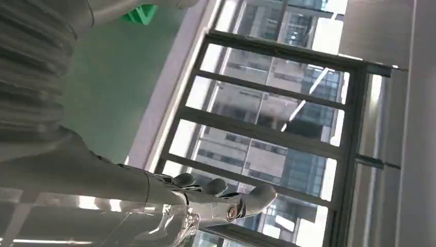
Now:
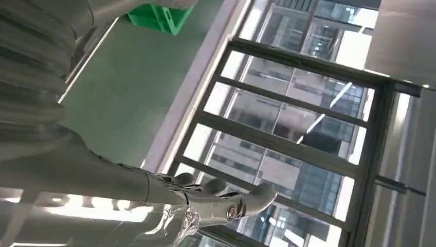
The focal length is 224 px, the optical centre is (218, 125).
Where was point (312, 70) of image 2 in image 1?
[289, 59]
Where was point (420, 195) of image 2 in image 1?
[396, 168]
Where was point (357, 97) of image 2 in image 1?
[334, 82]
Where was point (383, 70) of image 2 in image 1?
[356, 54]
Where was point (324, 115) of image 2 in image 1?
[305, 102]
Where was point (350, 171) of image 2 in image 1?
[333, 153]
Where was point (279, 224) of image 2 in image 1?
[270, 212]
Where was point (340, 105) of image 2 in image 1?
[319, 91]
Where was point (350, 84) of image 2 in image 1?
[326, 69]
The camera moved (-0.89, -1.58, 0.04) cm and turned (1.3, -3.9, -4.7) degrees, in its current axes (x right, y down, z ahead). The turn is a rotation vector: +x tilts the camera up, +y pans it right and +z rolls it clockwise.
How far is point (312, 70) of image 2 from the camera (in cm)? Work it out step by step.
Same point in image 1: (289, 59)
Lens distortion: small
Corrected for the turn = (289, 59) rotated by (-1.3, 3.9, 4.7) degrees = (311, 70)
Parallax in x = 311 - 312 = -1 px, too small to triangulate
Depth: about 300.5 cm
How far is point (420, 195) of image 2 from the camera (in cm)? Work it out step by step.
Same point in image 1: (396, 168)
Lens distortion: small
Corrected for the turn = (396, 168) rotated by (-1.3, 3.9, 4.7) degrees = (419, 192)
Parallax in y = 192 - 195 = -3 px, too small to triangulate
Depth: about 226.9 cm
